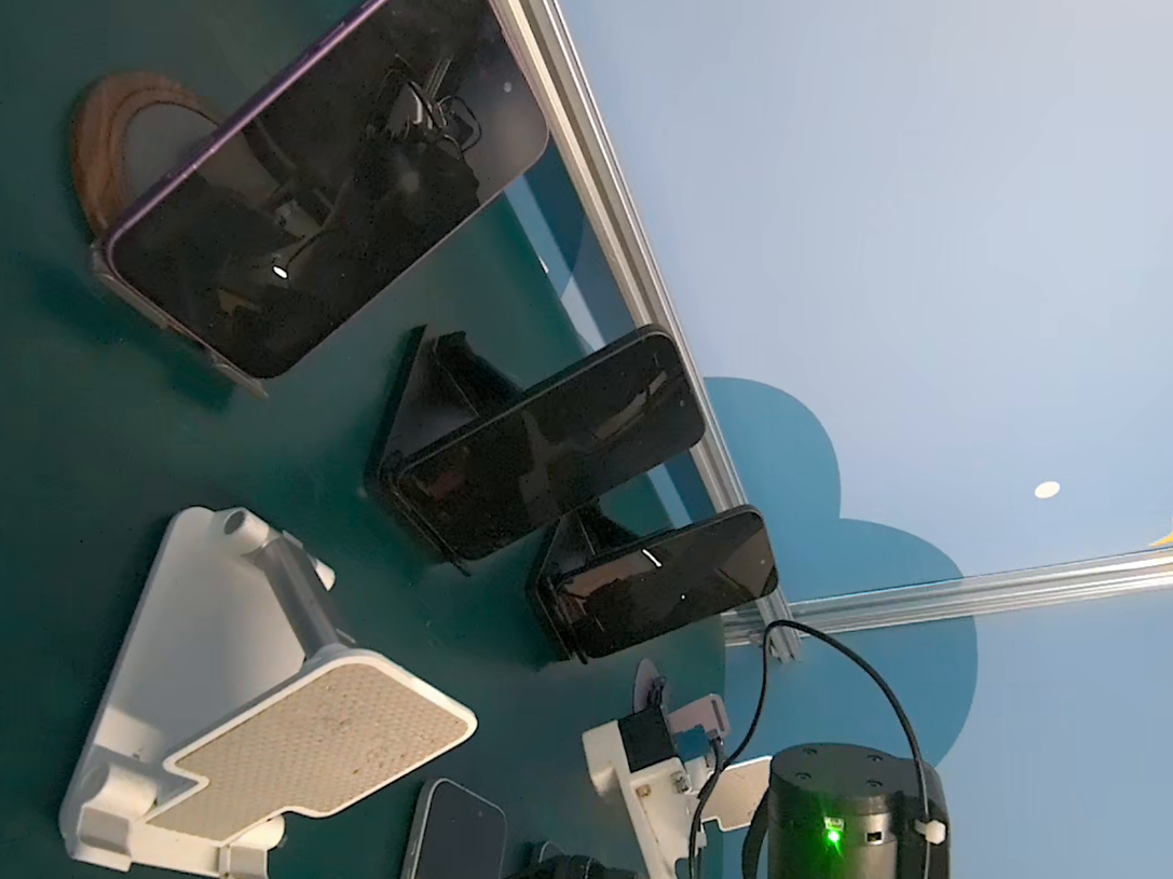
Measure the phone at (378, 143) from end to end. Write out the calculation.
Physical size ≈ 14.2 cm
Edges: (167, 328), (503, 34)
Size in pixels = √((503 − 167)² + (328 − 34)²) = 446 px
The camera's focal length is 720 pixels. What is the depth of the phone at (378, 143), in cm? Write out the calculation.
Distance = focal length × physical size ÷ size in pixels = 720 × 14.2 ÷ 446 = 22.9 cm
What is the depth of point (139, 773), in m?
0.214
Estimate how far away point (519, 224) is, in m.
0.507
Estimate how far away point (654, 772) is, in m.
0.435
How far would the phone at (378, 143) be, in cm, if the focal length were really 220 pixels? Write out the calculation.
Distance = focal length × physical size ÷ size in pixels = 220 × 14.2 ÷ 446 = 7.0 cm
